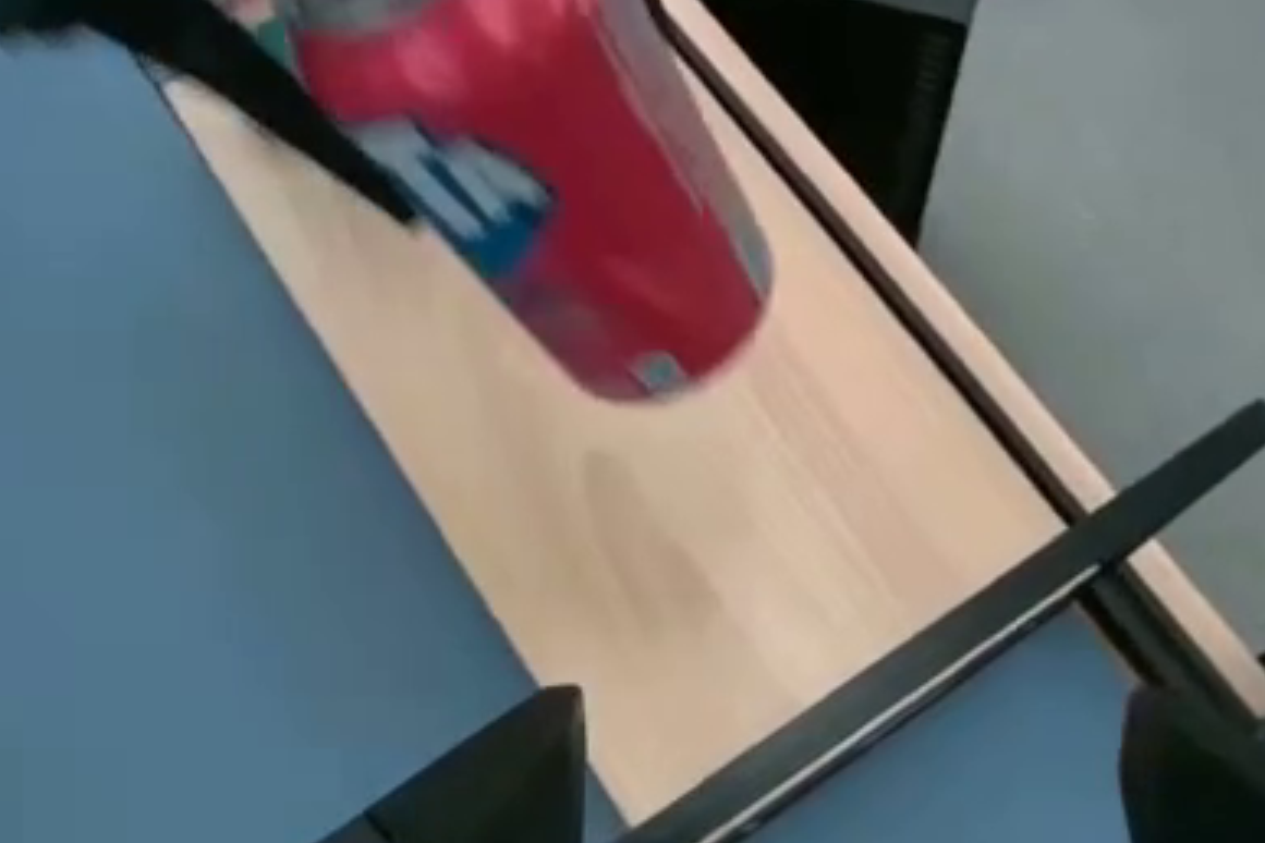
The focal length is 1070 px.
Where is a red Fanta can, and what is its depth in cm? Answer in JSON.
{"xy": [488, 66], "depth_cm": 18.8}
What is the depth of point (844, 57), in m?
0.96
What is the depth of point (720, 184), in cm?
25.4
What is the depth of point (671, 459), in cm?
40.7
